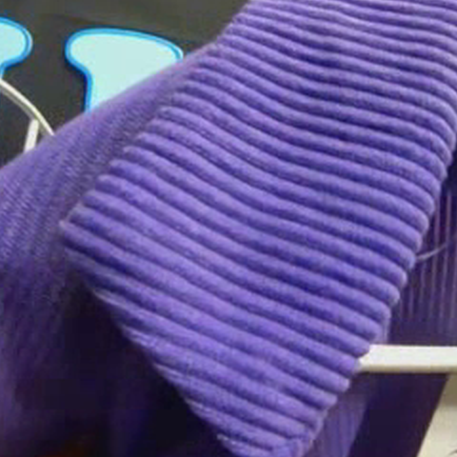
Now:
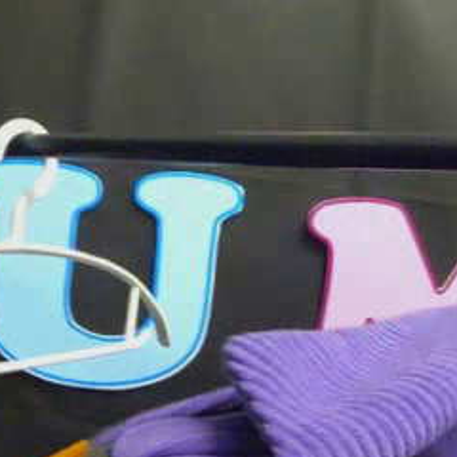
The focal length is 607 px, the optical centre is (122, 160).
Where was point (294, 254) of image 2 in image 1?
hidden
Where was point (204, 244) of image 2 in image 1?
hidden
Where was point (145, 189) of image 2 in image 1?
[77, 46]
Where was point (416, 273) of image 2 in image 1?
hidden
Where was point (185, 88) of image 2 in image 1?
out of view
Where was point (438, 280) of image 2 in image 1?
hidden
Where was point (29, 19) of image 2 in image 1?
out of view
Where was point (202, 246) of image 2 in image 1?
hidden
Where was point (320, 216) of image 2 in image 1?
hidden
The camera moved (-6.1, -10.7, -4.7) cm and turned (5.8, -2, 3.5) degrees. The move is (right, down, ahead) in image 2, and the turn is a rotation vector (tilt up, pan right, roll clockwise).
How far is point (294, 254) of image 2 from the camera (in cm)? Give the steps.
Match in image 1: hidden, so can't triangulate
Estimated depth ≈ 68.4 cm
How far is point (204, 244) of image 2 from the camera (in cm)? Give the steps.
Match in image 1: hidden, so can't triangulate
Estimated depth ≈ 69.4 cm
